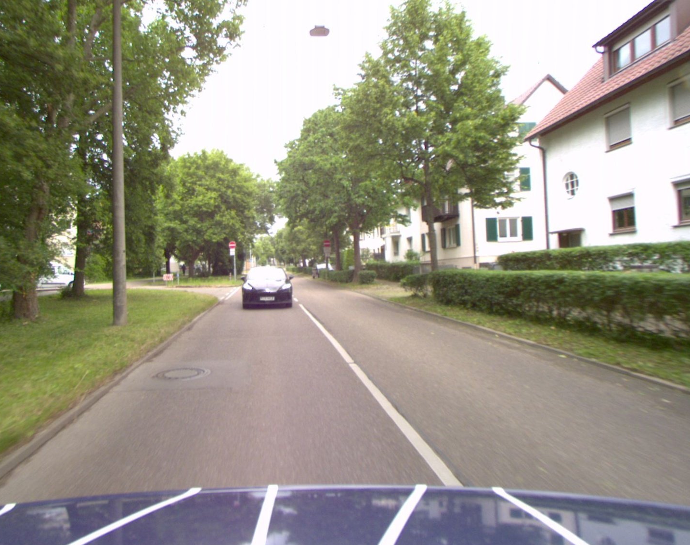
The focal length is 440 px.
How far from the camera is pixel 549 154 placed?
1994 cm

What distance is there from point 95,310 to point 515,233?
25.9 meters

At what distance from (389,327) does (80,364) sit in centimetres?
732

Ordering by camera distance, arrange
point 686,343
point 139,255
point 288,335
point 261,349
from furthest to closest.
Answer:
1. point 139,255
2. point 288,335
3. point 261,349
4. point 686,343

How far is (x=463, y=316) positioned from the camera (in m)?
12.5

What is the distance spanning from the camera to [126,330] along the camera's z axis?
10.1 m

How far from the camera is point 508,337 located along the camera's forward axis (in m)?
9.51

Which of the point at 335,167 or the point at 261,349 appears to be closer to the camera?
the point at 261,349

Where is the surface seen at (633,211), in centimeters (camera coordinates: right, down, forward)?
(911, -201, 1605)

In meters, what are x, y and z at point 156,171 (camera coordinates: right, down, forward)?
(-9.01, -4.78, 19.44)

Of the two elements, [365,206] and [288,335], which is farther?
[365,206]

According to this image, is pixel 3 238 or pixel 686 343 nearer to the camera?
pixel 686 343

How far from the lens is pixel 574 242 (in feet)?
62.7

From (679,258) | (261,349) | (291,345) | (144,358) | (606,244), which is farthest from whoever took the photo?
(606,244)

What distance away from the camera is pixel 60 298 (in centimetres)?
2007

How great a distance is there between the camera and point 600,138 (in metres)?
17.1

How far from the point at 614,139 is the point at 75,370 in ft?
58.4

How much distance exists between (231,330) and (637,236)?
1326cm

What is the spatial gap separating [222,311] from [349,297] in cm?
746

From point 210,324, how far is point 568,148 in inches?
607

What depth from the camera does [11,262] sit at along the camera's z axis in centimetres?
736

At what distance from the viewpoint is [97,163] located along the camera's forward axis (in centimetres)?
1874

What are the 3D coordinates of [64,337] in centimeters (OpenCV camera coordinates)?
(-661, 154, 933)
